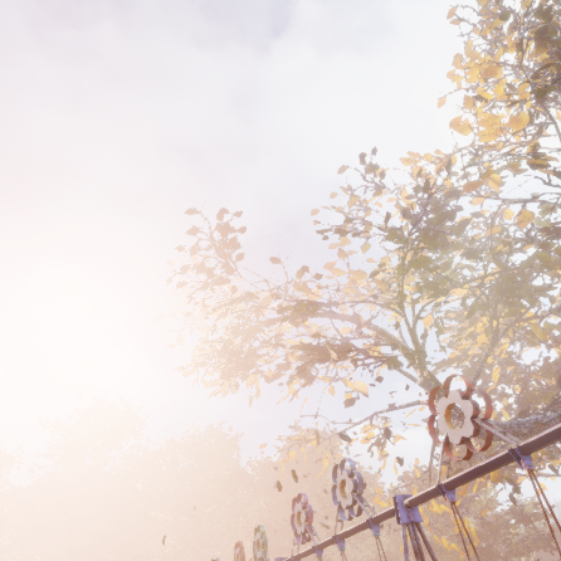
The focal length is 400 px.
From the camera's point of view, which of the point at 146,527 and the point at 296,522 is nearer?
the point at 296,522

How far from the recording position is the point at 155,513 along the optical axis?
2284 inches

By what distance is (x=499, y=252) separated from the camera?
16.0m

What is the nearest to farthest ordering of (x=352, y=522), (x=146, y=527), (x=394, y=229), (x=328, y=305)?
(x=394, y=229), (x=328, y=305), (x=352, y=522), (x=146, y=527)

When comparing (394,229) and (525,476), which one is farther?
(525,476)

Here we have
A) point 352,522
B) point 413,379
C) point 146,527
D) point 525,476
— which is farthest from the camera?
point 146,527

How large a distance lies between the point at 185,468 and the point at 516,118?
6726 cm

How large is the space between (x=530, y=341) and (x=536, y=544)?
3191cm

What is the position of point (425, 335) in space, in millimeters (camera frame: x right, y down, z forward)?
(6303, 2454, 17069)

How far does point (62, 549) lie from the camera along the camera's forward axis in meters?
75.9

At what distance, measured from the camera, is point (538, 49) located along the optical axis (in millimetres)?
21611

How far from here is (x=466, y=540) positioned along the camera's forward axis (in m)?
38.1

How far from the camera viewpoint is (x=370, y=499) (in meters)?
53.8

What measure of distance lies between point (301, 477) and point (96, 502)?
35.2 meters

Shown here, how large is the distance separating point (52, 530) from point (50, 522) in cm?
108

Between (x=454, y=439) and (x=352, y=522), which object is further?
(x=352, y=522)

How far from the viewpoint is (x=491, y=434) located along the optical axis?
196 inches

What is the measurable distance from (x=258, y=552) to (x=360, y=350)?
10.3m

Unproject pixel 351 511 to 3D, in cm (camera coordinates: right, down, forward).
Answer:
(142, 462, 755)

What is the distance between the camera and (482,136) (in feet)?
75.1

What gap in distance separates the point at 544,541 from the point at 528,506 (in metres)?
6.54

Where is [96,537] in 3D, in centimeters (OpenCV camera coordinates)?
(-2653, 3734, 5538)

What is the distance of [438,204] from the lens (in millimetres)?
22572
